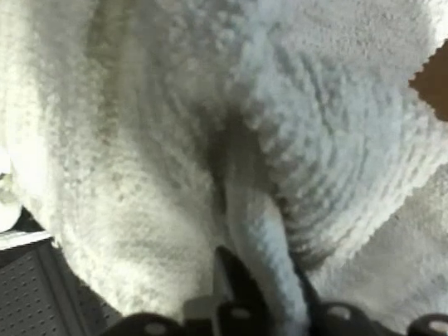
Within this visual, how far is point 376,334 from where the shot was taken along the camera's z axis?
0.410 feet

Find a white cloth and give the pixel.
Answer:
[142, 152]

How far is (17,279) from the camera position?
1.203 metres

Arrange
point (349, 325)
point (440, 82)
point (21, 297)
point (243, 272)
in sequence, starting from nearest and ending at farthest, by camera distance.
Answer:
point (349, 325) < point (243, 272) < point (440, 82) < point (21, 297)

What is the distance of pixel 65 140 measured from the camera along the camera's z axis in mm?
168

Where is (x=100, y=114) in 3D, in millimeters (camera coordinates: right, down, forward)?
(-35, -15, 168)

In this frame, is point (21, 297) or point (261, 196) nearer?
point (261, 196)

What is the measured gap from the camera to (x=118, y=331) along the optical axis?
0.117 meters

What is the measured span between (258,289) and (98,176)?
0.186ft

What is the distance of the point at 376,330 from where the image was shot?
4.98 inches

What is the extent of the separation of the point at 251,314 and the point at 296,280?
0.049 feet

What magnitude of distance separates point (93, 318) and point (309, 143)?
3.367 feet

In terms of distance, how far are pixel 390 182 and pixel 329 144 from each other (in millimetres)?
20

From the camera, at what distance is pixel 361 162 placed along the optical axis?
5.86 inches

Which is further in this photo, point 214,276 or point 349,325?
point 214,276

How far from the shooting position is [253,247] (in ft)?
0.462

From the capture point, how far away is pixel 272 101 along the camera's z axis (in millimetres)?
141

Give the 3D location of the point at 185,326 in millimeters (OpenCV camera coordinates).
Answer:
(-8, 34, 128)
